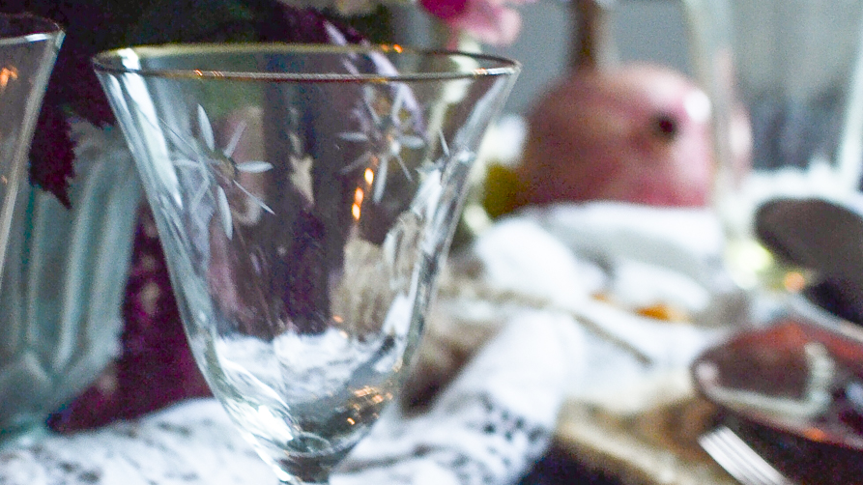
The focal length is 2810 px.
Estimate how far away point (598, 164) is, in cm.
113.5
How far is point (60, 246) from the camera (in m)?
0.69
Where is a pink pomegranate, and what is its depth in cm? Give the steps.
Pixel: (620, 140)
Opposite edges: (527, 148), (709, 130)
Span in the image = sqrt((709 - 527)**2 + (148 - 130)**2) = 183 px
Actual span ~ 7.4 cm
Distance = focal length * actual span / span in the image = 2810 * 7.4 / 183 = 113.6 cm
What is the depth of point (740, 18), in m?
0.99
